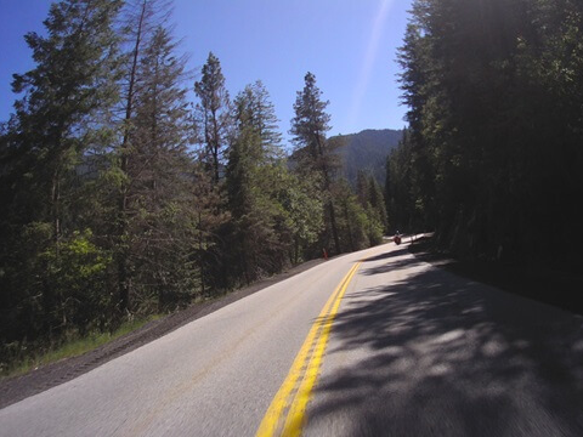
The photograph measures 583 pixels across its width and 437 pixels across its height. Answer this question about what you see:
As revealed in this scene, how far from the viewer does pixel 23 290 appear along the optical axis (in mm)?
17624

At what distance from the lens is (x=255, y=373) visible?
624 centimetres

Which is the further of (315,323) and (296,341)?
(315,323)

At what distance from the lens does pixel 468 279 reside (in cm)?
1325

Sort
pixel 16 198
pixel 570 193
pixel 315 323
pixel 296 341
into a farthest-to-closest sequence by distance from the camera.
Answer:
pixel 16 198 → pixel 570 193 → pixel 315 323 → pixel 296 341

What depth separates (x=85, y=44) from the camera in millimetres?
18990

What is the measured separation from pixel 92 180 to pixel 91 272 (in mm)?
3700

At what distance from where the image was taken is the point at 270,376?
235 inches

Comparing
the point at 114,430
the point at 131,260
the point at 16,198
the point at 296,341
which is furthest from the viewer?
the point at 131,260

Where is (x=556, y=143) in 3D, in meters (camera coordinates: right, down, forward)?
(6.08, -1.71, 10.73)

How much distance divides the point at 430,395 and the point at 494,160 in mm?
10390

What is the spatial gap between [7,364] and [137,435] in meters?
11.1

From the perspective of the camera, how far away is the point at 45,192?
1850 centimetres

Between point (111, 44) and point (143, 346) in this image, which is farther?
point (111, 44)

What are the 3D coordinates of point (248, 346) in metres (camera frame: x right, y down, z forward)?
(-0.72, 2.16, 8.09)

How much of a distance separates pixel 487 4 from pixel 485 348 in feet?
40.7

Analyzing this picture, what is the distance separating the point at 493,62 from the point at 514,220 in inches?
219

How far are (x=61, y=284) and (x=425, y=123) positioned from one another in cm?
1744

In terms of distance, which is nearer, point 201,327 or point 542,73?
point 542,73

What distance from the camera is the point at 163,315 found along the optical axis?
19432 millimetres

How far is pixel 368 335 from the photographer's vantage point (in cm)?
751

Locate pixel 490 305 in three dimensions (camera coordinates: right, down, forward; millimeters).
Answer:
(3704, 1620, 8786)

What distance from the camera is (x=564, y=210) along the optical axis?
11960mm
